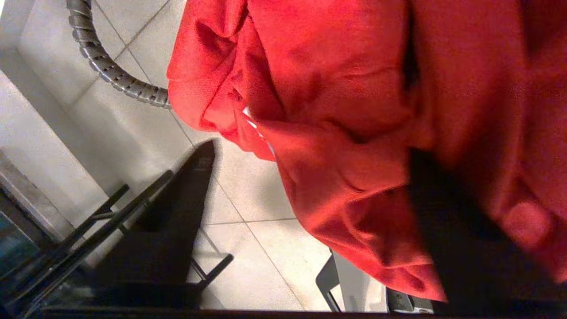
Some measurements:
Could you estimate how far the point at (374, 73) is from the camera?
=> Somewhere near 115 millimeters.
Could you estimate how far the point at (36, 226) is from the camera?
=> Somewhere near 1065 millimeters.
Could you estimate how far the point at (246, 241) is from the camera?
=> Somewhere near 961 millimeters.
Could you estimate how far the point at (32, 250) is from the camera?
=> Somewhere near 1050 millimeters.
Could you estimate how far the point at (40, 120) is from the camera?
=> Somewhere near 1043 millimeters.
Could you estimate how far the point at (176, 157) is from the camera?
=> Somewhere near 911 millimeters.
